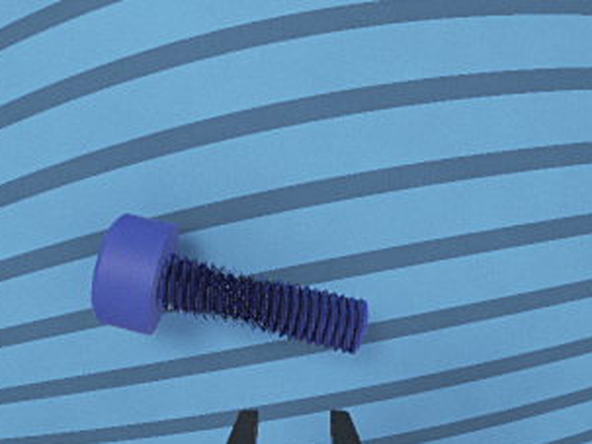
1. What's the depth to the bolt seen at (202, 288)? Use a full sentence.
The estimated depth of the bolt seen at (202, 288) from the camera is 5.9 inches.
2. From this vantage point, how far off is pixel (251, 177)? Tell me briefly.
The camera depth at pixel (251, 177) is 6.6 inches.
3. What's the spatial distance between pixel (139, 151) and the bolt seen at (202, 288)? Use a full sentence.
Between pixel (139, 151) and the bolt seen at (202, 288), the distance is 2.1 inches.
